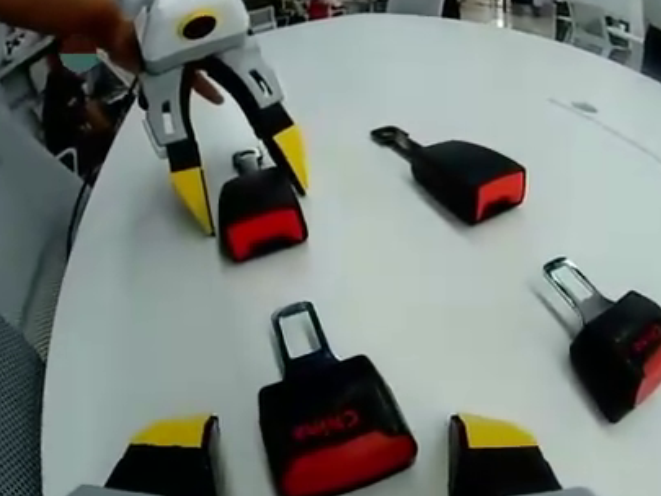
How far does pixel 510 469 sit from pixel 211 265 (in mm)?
194

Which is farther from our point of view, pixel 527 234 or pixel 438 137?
pixel 438 137

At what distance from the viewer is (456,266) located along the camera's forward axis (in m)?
0.179

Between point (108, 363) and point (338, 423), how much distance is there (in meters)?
0.143

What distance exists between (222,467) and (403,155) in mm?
254

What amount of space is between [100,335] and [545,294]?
25.9 centimetres

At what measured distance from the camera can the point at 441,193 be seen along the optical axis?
216mm

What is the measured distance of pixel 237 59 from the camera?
22.4 centimetres

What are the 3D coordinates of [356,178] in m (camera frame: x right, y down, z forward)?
(0.020, -0.053, 0.259)

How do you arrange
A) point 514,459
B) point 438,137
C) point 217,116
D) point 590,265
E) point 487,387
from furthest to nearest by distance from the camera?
point 217,116 > point 438,137 > point 590,265 > point 487,387 > point 514,459

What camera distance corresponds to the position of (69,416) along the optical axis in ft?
0.437

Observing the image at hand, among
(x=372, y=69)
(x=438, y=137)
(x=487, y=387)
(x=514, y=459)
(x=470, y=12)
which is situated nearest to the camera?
(x=514, y=459)

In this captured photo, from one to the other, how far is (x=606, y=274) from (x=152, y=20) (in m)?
0.316

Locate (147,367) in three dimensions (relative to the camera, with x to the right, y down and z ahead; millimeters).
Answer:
(-96, 62, 155)

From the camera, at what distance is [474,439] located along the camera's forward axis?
0.269 feet

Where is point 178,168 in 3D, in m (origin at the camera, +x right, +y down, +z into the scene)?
(-0.105, -0.057, 0.221)

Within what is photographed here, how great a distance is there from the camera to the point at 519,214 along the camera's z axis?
0.666ft

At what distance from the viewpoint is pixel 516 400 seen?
0.386ft

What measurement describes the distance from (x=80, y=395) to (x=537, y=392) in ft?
0.760

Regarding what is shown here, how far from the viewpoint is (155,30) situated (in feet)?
0.548

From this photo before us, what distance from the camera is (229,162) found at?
32.1cm

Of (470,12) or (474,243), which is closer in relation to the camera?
(474,243)

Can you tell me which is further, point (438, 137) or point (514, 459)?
point (438, 137)
